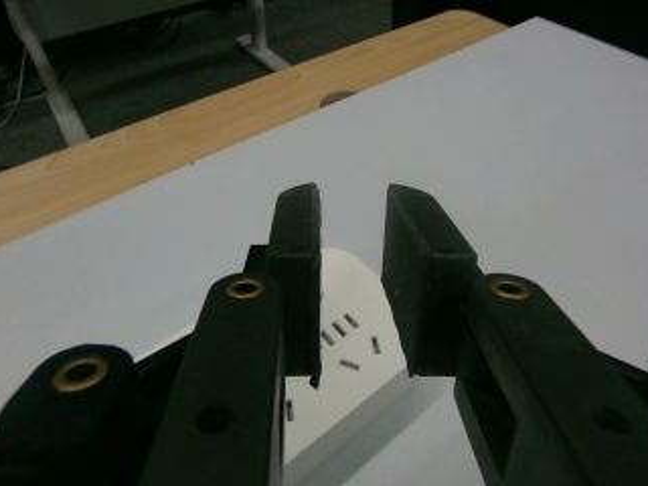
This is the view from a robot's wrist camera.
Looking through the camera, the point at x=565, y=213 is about 27.0 cm away.
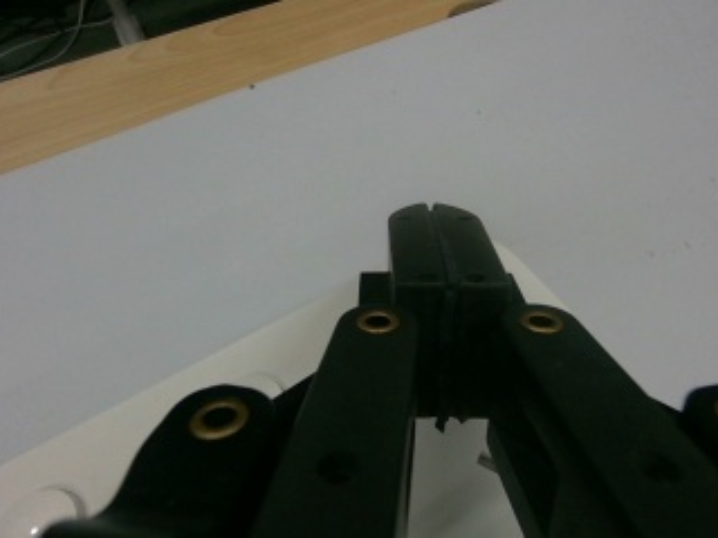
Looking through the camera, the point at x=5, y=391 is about 14.4 cm away.
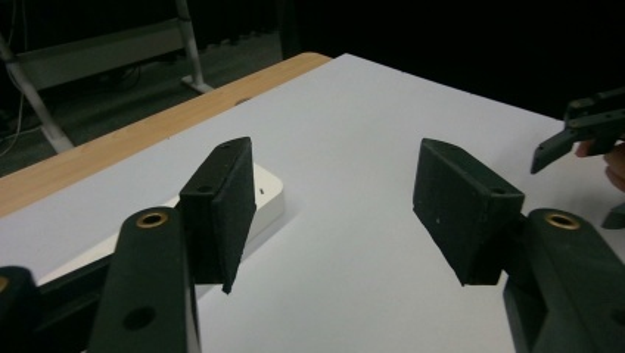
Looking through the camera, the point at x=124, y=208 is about 32.1 cm away.
